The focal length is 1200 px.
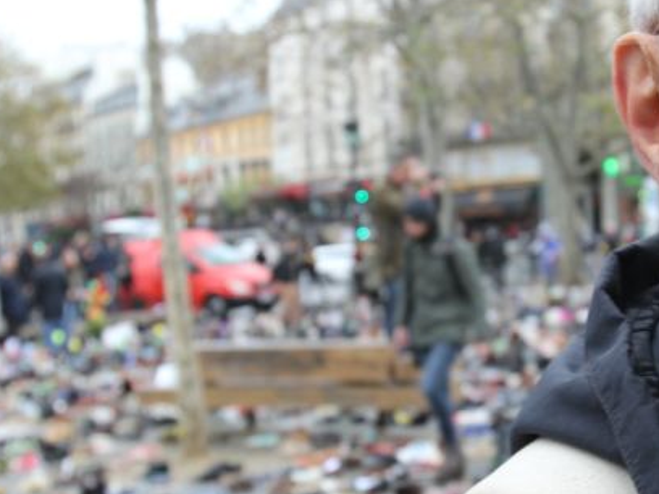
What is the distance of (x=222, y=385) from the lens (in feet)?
36.7

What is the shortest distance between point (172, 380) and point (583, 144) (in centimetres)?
1458

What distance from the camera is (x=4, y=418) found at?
14.3 metres

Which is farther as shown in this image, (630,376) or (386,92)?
(386,92)

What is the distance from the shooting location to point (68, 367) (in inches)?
705

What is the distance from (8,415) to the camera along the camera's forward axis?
1449 centimetres

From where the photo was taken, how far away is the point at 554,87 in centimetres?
2238

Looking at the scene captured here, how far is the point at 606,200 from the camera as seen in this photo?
5138 cm

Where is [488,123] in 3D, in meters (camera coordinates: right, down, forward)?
(3.55, -2.76, 26.61)

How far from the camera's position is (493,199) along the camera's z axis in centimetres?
5411

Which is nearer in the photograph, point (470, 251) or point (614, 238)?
point (470, 251)

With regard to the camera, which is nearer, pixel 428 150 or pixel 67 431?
pixel 67 431

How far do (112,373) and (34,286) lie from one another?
6474mm

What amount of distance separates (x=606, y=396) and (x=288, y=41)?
92.3 feet

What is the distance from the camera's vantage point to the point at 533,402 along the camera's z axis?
1.17 m

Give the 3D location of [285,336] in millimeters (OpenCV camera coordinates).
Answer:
(-684, 1445, 19562)

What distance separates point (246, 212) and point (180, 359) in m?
56.9

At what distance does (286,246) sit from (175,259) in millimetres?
13517

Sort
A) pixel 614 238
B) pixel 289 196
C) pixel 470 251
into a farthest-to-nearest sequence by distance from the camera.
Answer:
pixel 289 196
pixel 614 238
pixel 470 251

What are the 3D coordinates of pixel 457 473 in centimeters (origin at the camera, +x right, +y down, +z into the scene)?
(92, 163, 850)

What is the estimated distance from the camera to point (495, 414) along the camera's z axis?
9364mm

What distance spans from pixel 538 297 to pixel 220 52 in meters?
7.81

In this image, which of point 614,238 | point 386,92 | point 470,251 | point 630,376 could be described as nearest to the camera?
point 630,376
